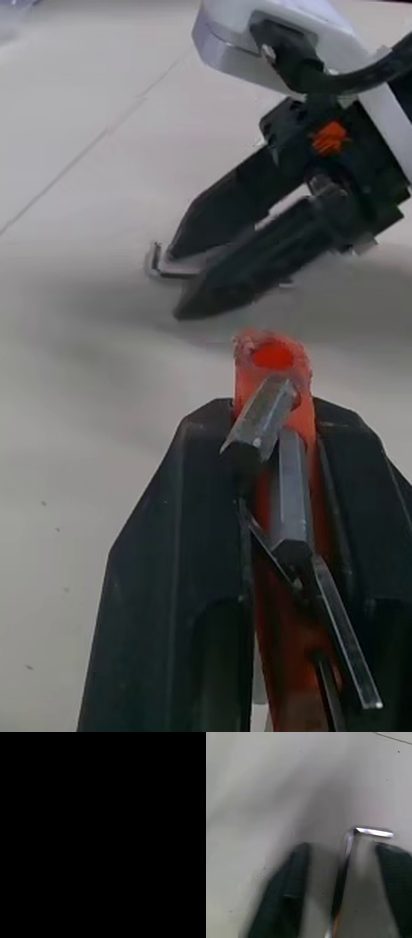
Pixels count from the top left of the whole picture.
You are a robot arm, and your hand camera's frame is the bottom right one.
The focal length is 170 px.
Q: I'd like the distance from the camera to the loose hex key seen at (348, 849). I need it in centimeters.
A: Roughly 10.1 centimeters.
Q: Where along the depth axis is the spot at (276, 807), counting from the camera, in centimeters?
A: 11.5 centimeters.
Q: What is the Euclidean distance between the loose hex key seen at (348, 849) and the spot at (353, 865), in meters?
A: I get 0.010 meters.
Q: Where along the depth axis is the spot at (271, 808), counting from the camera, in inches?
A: About 4.5 inches from the camera.
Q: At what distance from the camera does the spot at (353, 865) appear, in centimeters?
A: About 9.7 centimeters.
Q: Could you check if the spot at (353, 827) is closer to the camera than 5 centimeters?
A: no
